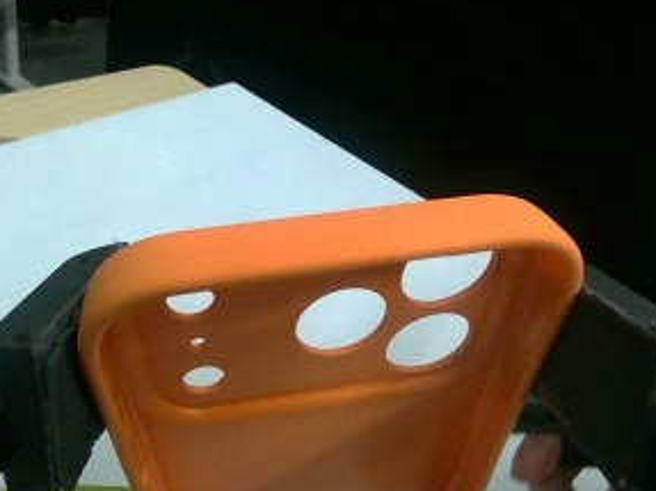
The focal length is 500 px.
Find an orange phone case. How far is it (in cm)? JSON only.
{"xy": [275, 419], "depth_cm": 9.2}
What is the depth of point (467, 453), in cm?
10.8
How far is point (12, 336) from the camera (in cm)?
6.4
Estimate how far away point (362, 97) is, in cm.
111.4
